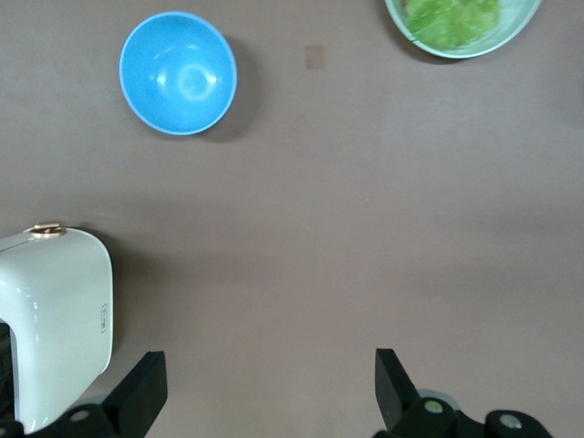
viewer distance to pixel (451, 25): 42.1 cm
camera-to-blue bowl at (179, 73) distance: 45.5 cm
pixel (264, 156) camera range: 48.1 cm
